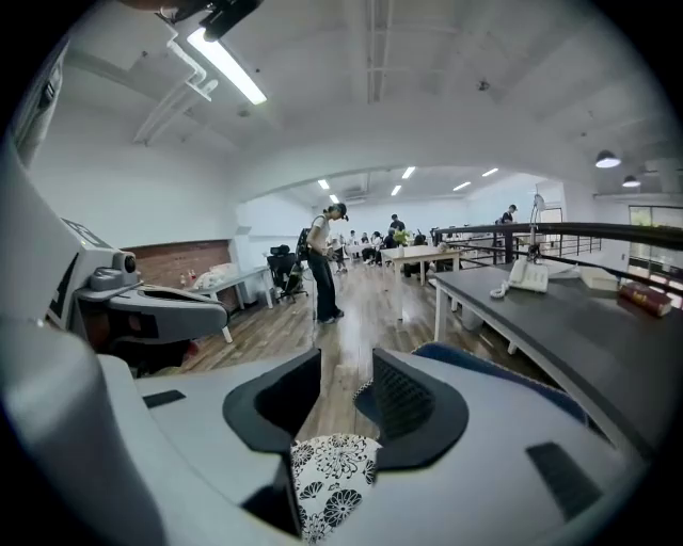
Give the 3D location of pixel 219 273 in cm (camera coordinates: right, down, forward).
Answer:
(-162.0, 4.7, 179.5)

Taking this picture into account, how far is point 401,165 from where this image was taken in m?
2.33

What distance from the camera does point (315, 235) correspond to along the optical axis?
1752mm

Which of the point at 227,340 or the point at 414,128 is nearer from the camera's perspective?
the point at 227,340

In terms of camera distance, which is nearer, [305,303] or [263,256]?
[305,303]

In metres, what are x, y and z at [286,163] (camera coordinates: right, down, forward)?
(-1.002, -1.870, 2.441)

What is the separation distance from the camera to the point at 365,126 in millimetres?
2178

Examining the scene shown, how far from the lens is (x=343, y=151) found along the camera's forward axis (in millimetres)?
2322

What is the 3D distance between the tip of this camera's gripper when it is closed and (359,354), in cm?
144.3

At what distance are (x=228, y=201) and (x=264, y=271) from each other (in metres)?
1.61

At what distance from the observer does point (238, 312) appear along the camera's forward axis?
2.75m

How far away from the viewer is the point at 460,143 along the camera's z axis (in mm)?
2076

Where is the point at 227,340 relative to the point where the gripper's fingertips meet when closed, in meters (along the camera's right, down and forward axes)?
(-1.489, 0.864, 1.613)

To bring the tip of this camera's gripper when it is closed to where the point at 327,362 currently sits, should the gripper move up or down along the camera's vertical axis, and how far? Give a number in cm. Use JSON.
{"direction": "down", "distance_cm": 77.5}

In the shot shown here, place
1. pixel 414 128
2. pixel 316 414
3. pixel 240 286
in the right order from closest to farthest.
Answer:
pixel 316 414 < pixel 414 128 < pixel 240 286

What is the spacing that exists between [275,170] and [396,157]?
2097 mm

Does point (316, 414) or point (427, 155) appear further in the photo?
point (427, 155)

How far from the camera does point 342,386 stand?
1.03 metres

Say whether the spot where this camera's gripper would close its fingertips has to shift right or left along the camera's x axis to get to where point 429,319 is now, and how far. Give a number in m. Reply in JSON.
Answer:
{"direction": "right", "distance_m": 1.001}

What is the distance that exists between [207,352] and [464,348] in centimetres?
275.7

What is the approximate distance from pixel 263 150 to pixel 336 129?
4.621 ft

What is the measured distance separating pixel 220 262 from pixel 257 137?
251.2 centimetres

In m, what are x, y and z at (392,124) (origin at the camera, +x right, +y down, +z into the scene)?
(0.829, -2.492, 2.125)

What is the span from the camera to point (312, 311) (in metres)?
2.47

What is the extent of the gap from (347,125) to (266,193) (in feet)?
6.25

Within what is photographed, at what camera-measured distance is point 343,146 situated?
2.30 meters

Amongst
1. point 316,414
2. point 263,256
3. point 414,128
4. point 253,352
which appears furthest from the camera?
point 263,256
